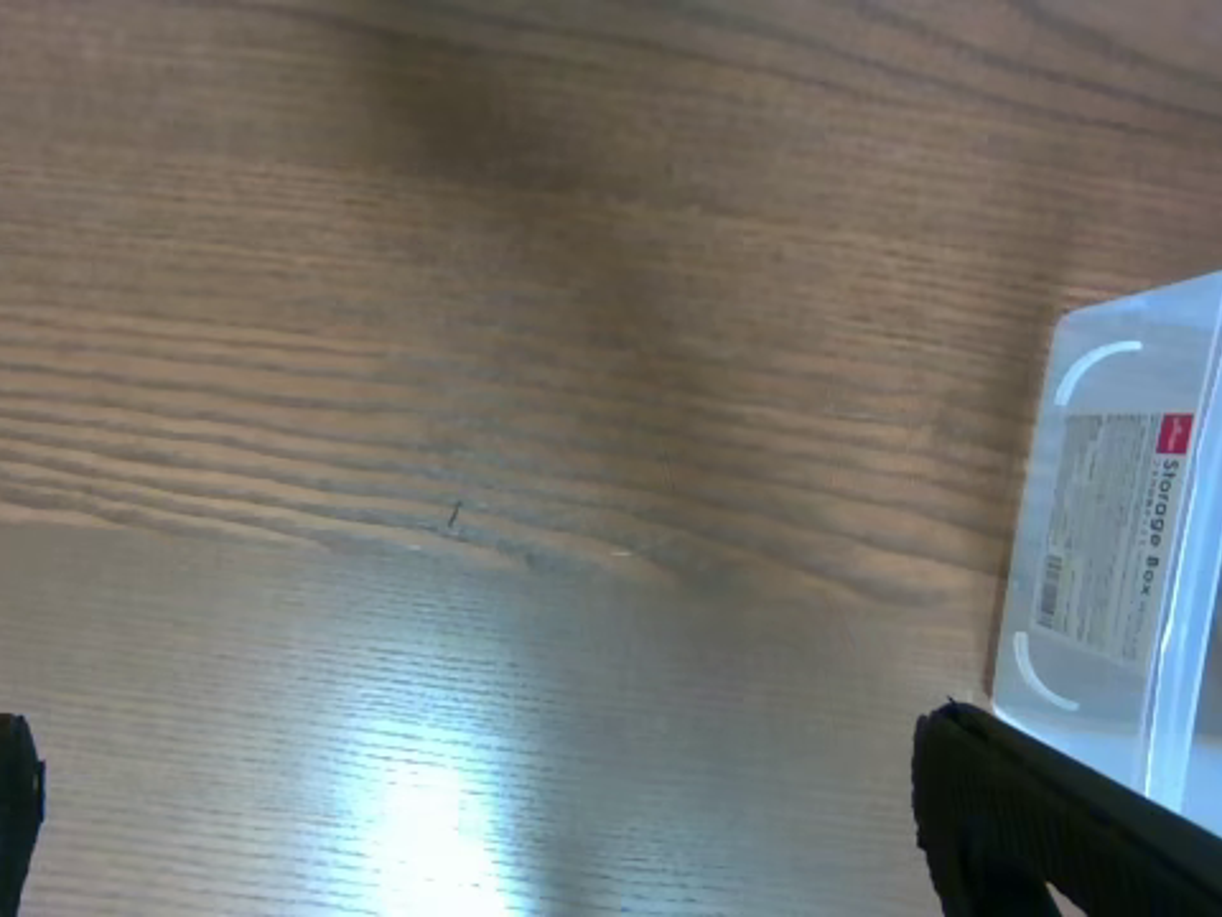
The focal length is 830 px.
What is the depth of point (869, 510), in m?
0.322
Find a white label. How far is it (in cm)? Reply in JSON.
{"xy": [1123, 459], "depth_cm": 25.2}
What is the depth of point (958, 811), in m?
0.084
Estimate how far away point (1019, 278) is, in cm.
31.8
